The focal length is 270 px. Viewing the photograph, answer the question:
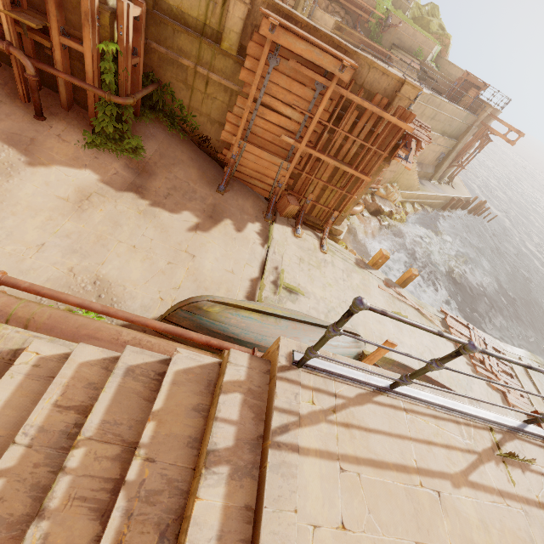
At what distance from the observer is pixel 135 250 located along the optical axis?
6434 millimetres

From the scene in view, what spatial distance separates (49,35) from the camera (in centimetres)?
616

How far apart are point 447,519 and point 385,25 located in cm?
2928

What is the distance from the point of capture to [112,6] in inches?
241

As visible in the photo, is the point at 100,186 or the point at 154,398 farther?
the point at 100,186

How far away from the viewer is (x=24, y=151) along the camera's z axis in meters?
6.32

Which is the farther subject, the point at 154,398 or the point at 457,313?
the point at 457,313

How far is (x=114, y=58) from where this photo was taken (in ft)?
21.4

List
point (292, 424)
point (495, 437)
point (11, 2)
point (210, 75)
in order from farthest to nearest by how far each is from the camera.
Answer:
point (210, 75)
point (11, 2)
point (495, 437)
point (292, 424)

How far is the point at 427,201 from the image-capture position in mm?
25469

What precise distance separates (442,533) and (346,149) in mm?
9447

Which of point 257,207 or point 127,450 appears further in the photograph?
point 257,207

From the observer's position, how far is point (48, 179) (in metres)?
6.29

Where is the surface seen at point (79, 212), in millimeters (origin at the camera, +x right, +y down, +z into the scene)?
(-4454, -1367, 6293)

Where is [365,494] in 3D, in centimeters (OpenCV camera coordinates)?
(72, 171, 209)

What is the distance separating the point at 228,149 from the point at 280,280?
5.12 meters

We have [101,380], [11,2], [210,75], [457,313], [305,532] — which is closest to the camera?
[305,532]

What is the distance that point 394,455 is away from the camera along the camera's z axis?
2389 millimetres

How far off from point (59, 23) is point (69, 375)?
781 centimetres

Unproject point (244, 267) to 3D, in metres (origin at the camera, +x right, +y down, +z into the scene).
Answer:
(-0.79, -0.13, 7.81)

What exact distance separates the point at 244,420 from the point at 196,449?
45 centimetres

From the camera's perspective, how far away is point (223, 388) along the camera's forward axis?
2320mm

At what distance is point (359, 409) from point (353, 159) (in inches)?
351
